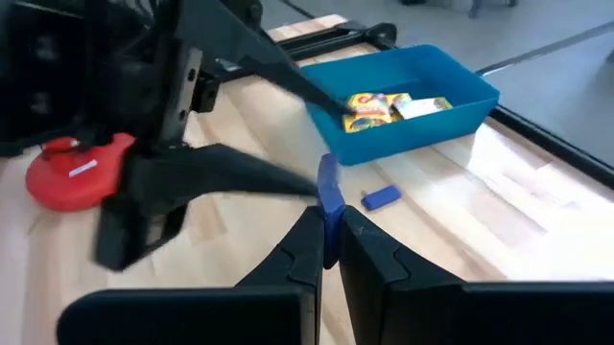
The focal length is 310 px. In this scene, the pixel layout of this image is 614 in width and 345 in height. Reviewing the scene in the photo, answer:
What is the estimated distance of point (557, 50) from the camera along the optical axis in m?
2.45

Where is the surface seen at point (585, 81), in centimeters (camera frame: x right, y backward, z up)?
(190.9, -212.0, 61.4)

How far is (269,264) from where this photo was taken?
0.07m

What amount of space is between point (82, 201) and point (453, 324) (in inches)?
18.46

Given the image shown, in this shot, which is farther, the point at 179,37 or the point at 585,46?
the point at 585,46

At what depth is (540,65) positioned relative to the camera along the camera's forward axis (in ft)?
7.53

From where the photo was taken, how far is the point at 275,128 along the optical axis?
507 millimetres

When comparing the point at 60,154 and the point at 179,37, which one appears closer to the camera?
the point at 179,37

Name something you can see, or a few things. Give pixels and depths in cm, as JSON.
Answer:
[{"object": "blue tray", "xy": [477, 103], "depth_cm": 42.6}, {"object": "small purple stick", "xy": [329, 192], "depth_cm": 10.5}, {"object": "yellow crayon boxes", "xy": [372, 106], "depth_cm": 49.5}]

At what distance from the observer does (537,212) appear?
0.38m

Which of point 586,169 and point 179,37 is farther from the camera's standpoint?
point 586,169

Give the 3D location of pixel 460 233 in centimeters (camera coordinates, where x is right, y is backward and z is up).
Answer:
(17.8, -36.1, -7.1)

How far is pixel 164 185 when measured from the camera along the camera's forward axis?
5.64 inches

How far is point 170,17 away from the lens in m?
0.13

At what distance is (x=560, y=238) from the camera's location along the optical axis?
0.35 metres

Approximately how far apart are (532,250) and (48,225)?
571 mm

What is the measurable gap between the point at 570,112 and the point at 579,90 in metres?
0.31

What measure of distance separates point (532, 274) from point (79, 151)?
0.57m
